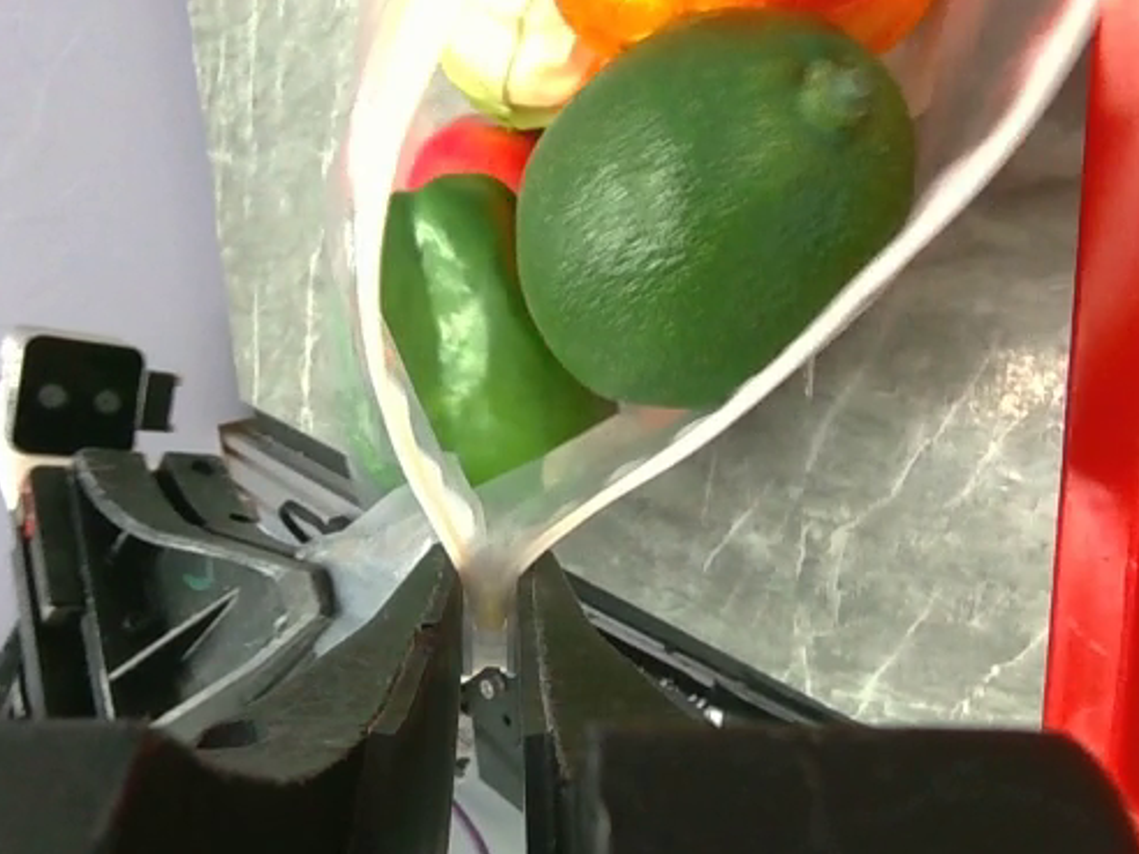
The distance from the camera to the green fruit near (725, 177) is 143 mm.
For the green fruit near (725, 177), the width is 71 mm.
